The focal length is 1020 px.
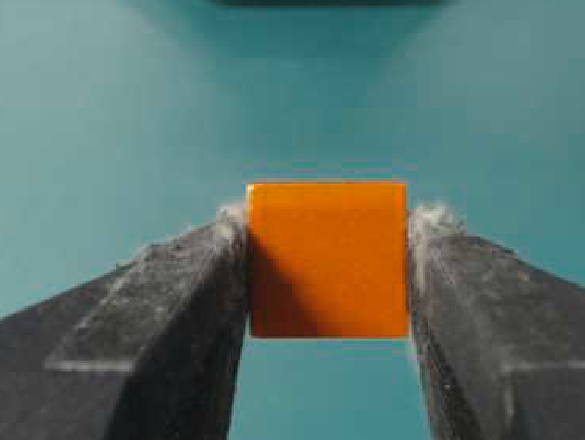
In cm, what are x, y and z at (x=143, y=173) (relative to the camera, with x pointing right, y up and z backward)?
(-5.2, 1.6, -35.6)

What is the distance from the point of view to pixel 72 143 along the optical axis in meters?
0.361

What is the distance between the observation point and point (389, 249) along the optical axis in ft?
0.509

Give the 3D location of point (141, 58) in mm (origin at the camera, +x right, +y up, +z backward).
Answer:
(-55, 59, -373)

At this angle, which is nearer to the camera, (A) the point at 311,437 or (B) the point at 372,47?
(A) the point at 311,437

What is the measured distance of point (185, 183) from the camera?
13.93 inches

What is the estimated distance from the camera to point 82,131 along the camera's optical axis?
0.362 m

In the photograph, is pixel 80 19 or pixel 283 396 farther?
pixel 80 19

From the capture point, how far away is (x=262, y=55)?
0.372 m

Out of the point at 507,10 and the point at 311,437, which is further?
the point at 507,10

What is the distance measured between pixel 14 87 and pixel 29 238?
0.059m

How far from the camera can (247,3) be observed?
380 millimetres

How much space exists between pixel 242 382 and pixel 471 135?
4.66 inches

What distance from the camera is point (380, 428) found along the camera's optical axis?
31.9cm

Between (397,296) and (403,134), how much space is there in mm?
210

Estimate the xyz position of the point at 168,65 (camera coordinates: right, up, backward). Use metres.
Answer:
(-0.045, 0.056, -0.371)

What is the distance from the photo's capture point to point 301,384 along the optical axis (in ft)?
1.068

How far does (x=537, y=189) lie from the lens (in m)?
0.351

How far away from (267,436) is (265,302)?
0.171 meters

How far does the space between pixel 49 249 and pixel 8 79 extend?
6.9cm

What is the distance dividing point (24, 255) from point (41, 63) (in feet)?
0.243
